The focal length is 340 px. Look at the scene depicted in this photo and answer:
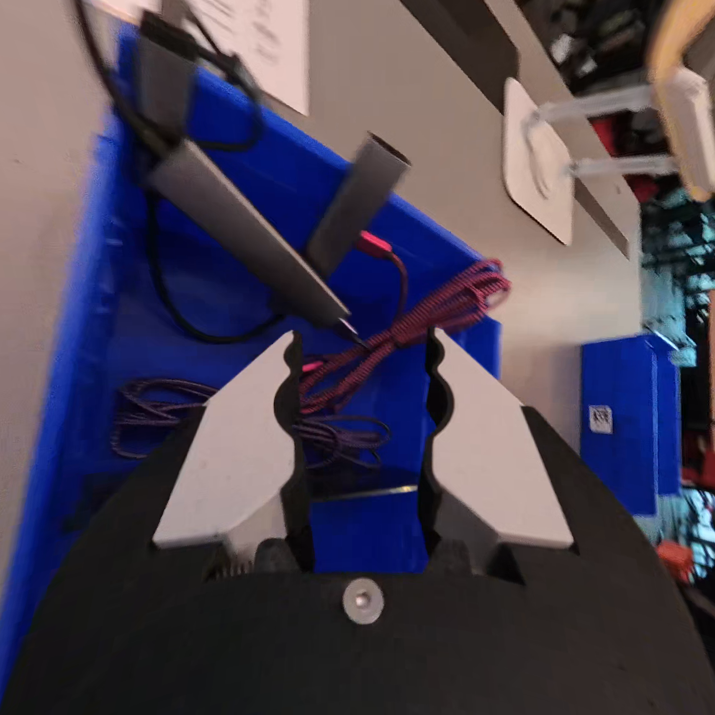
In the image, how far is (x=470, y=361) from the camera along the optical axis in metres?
0.109

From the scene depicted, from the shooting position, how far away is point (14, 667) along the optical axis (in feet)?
0.151

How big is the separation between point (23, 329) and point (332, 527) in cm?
21.0

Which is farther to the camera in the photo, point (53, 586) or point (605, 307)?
point (605, 307)

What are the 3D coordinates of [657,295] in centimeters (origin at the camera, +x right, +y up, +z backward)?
(384.6, 78.7, -426.6)

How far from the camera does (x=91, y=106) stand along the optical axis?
0.577 ft

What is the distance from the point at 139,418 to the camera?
170 millimetres

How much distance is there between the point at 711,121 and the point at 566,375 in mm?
345

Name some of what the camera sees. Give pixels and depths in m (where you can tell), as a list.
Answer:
- long grey hub (241, 234): 0.138 m
- small blue bin (620, 421): 0.534 m
- large blue bin (214, 275): 0.208 m
- purple braided cable (172, 417)
- grey table (19, 269): 0.156 m
- red braided cable (420, 325)

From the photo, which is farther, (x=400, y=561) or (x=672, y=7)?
(x=672, y=7)

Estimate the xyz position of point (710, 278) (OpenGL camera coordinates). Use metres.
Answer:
(5.147, 1.137, -4.833)

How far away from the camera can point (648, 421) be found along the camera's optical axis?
1.650ft

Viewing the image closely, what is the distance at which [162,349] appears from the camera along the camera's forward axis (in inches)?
7.41

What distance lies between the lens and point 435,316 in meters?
0.217

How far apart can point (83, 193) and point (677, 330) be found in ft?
18.123

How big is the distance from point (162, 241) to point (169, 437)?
150 mm

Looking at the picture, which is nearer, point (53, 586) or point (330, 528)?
point (53, 586)

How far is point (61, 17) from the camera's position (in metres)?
0.170
